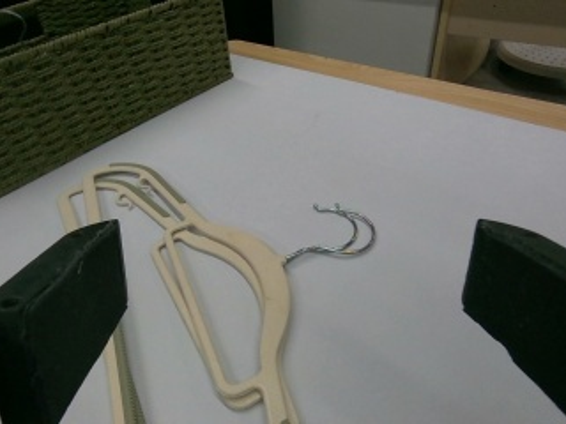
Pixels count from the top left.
### Which sits closer to the camera, the spot at (435, 29) or the spot at (264, 387), in this frame? Use a full sentence.
From the camera's viewpoint, the closer of the spot at (435, 29) and the spot at (264, 387) is the spot at (264, 387).

### By what amount is the spot at (269, 333) deeper than the spot at (499, 329)? Use a full sentence.
Depth-wise, the spot at (269, 333) exceeds the spot at (499, 329) by 6 inches.

### Give an estimate of the distance between the spot at (269, 333) and the spot at (435, 29). Use a full sentence.
A string stretched from the spot at (269, 333) to the spot at (435, 29) would measure 58 inches.

### From where this photo was taken, how far away is the spot at (119, 76)? Tell me briefly.
The spot at (119, 76) sits 17 inches from the camera.

### Is it more than 40 inches from the camera to the spot at (382, 94)? Write 1 for yes and 0 for no.
0

### From the viewpoint of this shot, is the spot at (149, 302) under 14 inches away? Write 1 for yes and 0 for no.
1

